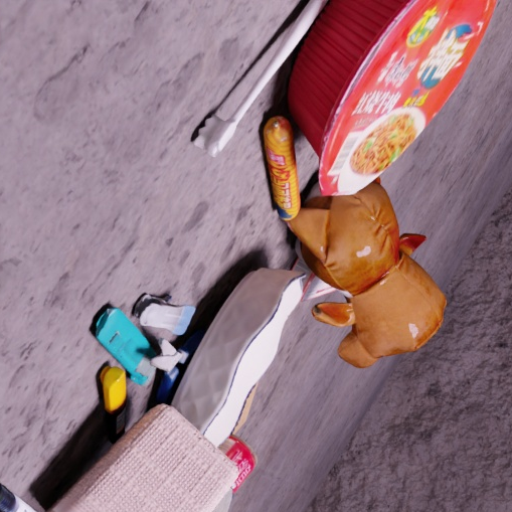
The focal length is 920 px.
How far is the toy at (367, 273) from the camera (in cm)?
87.3
